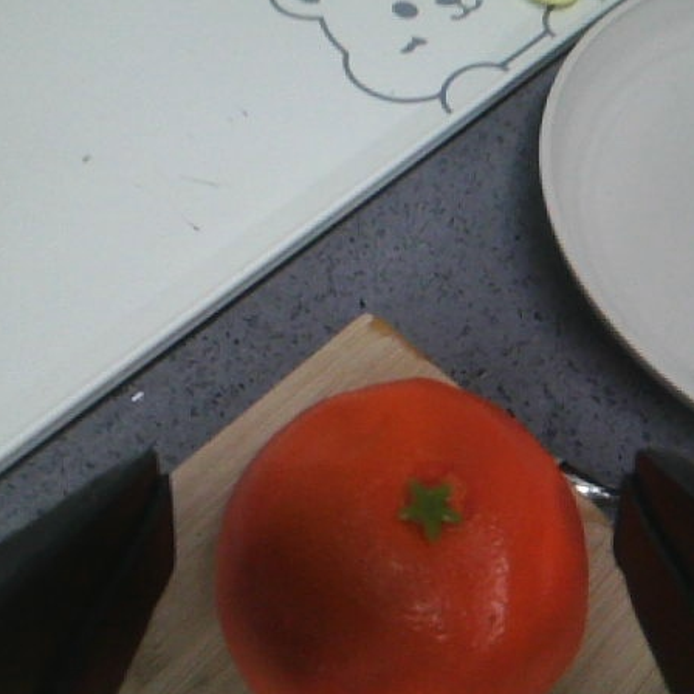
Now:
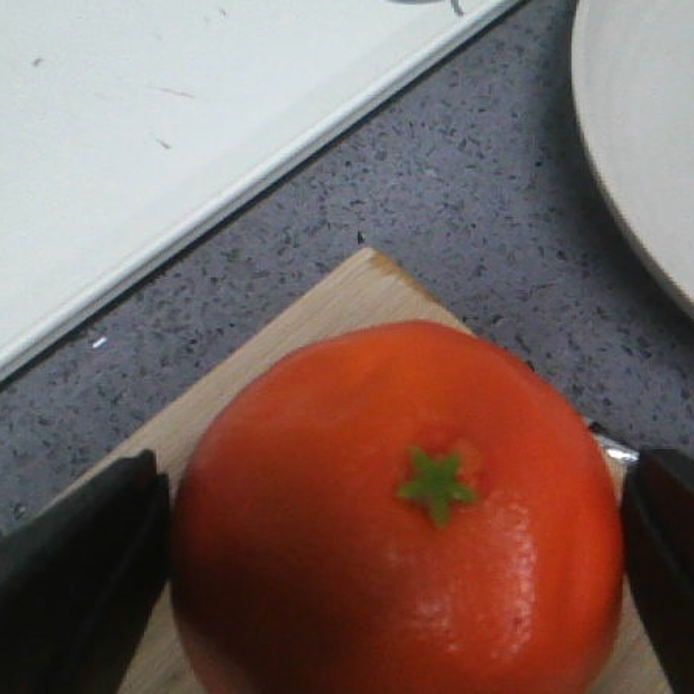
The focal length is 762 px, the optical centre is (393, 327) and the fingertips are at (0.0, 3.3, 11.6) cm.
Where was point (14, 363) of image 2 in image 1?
[67, 415]
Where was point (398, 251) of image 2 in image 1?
[396, 314]
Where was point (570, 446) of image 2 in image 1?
[541, 481]
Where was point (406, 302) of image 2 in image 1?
[401, 359]
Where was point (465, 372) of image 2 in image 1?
[454, 420]
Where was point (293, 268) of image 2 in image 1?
[304, 331]
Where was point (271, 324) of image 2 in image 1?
[285, 379]
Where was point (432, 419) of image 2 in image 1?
[427, 457]
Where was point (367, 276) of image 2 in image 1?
[368, 337]
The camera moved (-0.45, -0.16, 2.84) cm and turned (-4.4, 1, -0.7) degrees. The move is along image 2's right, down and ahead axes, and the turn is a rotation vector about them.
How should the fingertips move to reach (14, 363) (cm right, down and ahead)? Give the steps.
Match in image 1: (67, 415)
Lens distortion: small
Without the rotation = (67, 415) rotated by (4.4, -1, 0.7) degrees = (52, 352)
Parallax in x = 52 − 14 = 38 px
Pixels from centre = 52 − 393 = -341 px
Depth = (focal length × move right − pixels from centre × move ahead) / parallax = (762 × (-0.45) − (-341) × 2.84) / 38 = (-342.9 − (-968.44)) / 38 = 625.54 / 38 = 16.5 cm
Right of the camera = (x − centre x) × depth / focal length = (14 − 393) × 16.5 / 762 = -8.2 cm
Down from the camera = (y − centre y) × depth / focal length = (363 − 327) × 16.5 / 762 = 0.8 cm
Offset = (right, down, depth) − fingertips = (-8.2, 0.8, 16.5) − (0.0, 3.3, 11.6) = (-8.2, -2.5, 4.9) cm
Would closing now pinch that exact spot? no
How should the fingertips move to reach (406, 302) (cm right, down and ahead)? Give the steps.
Match in image 1: (401, 359)
Lens distortion: small, but the parallax is too slight for a reliable depth
Estimated depth ≈ 16.8 cm
Right of the camera = (x − centre x) × depth / focal length = (406 − 393) × 16.8 / 762 = 0.3 cm
Down from the camera = (y − centre y) × depth / focal length = (302 − 327) × 16.8 / 762 = -0.6 cm
Offset = (right, down, depth) − fingertips = (0.3, -0.6, 16.8) − (0.0, 3.3, 11.6) = (0.3, -3.9, 5.2) cm
Would closing now pinch that exact spot? no
